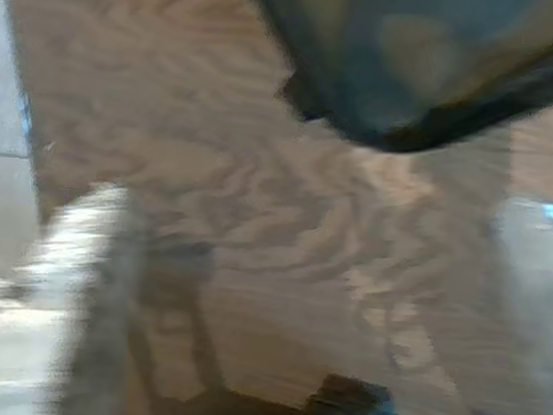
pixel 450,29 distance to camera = 284 millimetres
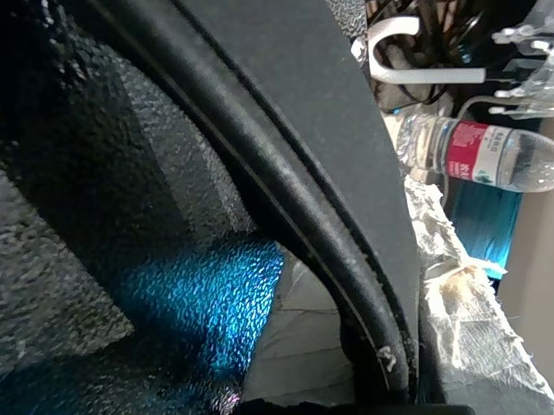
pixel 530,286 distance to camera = 541 millimetres
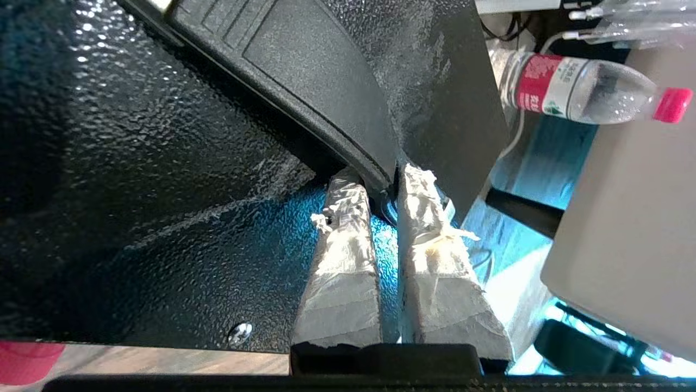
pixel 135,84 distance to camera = 169 millimetres
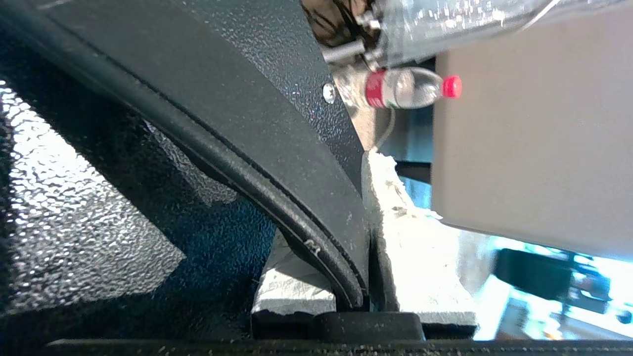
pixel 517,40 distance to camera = 503 millimetres
